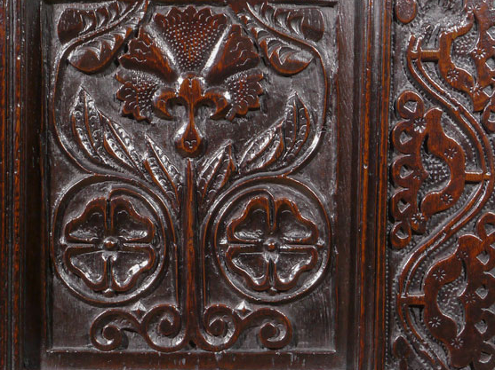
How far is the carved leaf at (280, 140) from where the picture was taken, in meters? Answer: 0.82 meters
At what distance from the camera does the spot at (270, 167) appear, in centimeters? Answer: 82 centimeters
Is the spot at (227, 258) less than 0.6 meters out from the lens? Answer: no
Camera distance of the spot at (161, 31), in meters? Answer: 0.82 meters
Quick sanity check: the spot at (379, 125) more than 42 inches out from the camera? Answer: no
